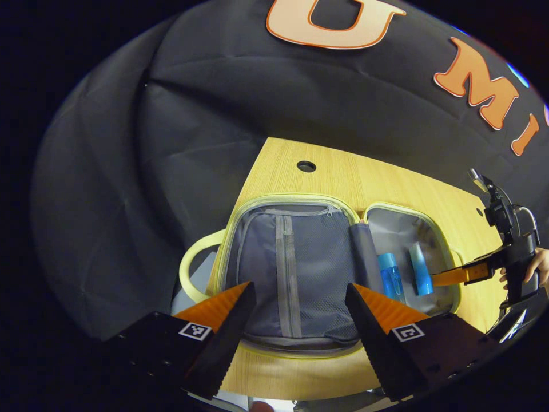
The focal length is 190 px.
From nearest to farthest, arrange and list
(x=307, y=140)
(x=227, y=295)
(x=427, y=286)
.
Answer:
(x=227, y=295)
(x=427, y=286)
(x=307, y=140)

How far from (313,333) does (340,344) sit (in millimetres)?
48

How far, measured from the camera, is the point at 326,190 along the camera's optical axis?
477 millimetres

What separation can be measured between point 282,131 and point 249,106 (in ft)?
0.493

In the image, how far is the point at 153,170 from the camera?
562 millimetres

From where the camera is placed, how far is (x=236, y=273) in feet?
0.877

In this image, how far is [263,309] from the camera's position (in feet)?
0.761

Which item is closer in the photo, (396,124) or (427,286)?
(427,286)

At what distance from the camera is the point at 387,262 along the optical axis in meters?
0.291

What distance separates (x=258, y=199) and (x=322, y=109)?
1.180ft

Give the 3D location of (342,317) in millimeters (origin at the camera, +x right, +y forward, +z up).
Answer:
(97, 219, -196)

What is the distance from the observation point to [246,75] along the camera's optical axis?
38.0 centimetres

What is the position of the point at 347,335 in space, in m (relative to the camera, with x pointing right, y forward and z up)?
(0.100, 0.193, -0.222)

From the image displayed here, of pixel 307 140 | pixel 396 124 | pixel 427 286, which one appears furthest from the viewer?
pixel 307 140

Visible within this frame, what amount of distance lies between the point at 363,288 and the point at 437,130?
24.53 inches

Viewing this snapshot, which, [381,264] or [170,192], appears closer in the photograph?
[381,264]

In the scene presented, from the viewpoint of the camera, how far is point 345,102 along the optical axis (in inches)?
15.99

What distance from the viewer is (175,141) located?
1.765 feet

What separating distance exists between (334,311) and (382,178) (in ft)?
1.693

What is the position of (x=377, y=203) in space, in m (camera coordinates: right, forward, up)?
(0.223, 0.354, 0.007)

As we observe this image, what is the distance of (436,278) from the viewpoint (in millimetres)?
242

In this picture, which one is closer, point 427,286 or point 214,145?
point 427,286

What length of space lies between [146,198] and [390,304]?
0.739 m
